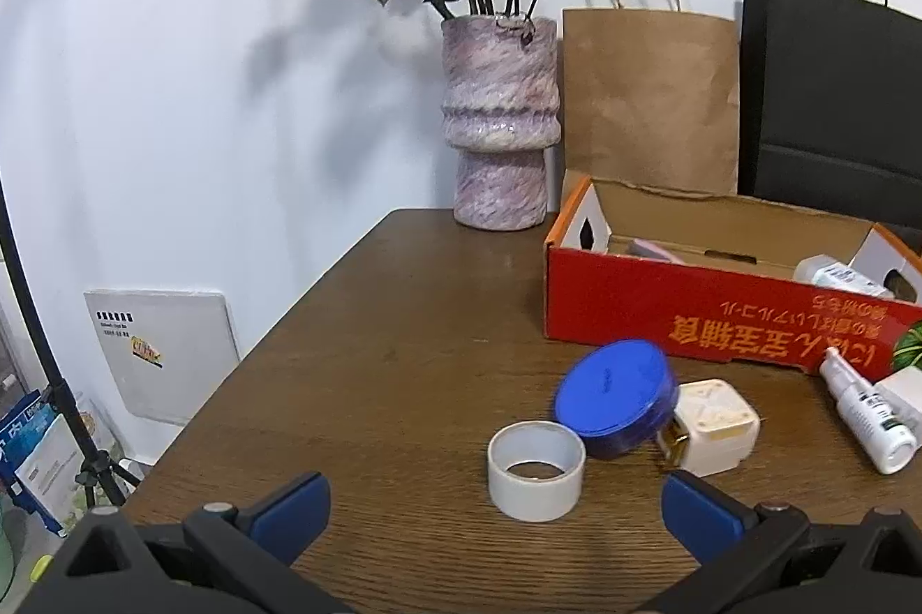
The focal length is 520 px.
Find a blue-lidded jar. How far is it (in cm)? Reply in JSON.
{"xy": [618, 396], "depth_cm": 24.8}
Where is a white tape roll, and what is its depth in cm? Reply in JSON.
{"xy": [536, 440], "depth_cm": 25.0}
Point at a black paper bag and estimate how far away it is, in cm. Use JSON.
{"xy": [842, 78], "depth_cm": 40.9}
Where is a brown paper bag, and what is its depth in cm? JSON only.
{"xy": [652, 81], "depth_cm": 49.5}
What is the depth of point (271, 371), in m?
0.330
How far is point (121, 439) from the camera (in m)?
1.075
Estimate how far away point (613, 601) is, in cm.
18.6
